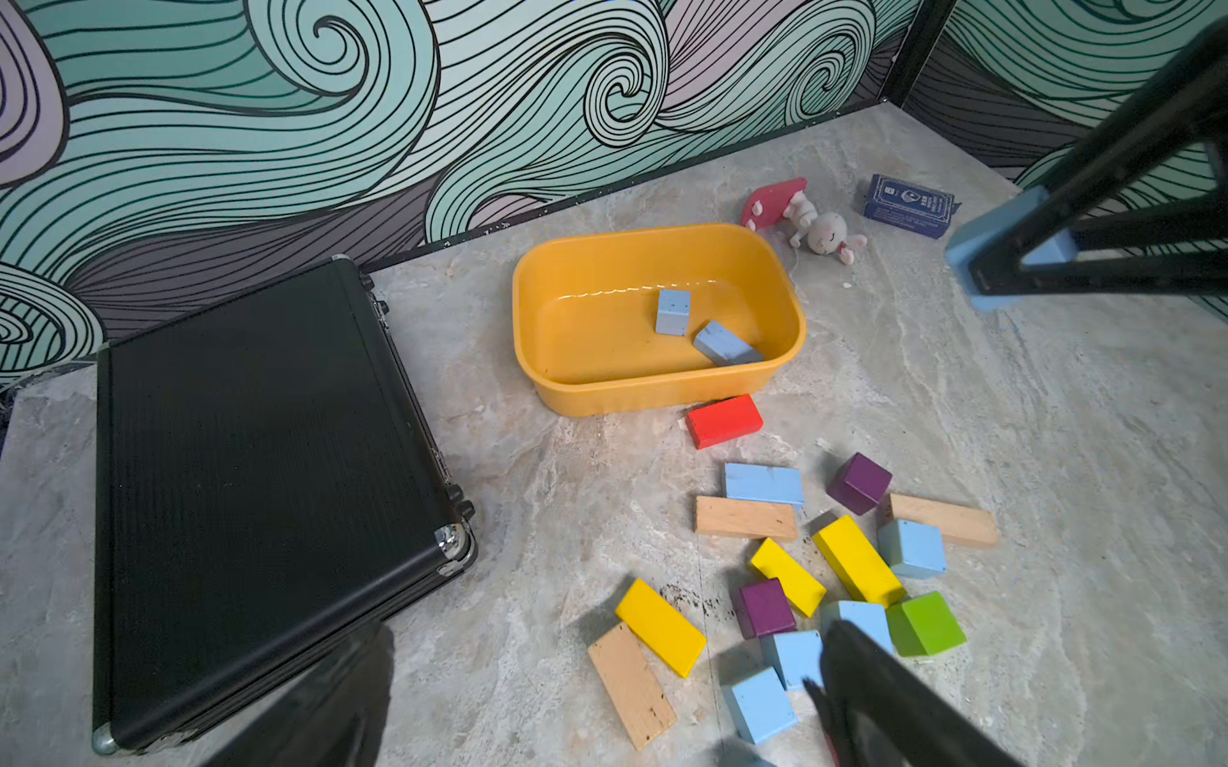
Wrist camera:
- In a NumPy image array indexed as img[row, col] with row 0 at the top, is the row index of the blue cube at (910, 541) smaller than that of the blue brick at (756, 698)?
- Yes
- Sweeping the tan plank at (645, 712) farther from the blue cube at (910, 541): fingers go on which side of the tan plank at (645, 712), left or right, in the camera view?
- Right
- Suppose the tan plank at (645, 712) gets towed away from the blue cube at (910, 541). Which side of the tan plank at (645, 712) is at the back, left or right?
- Right
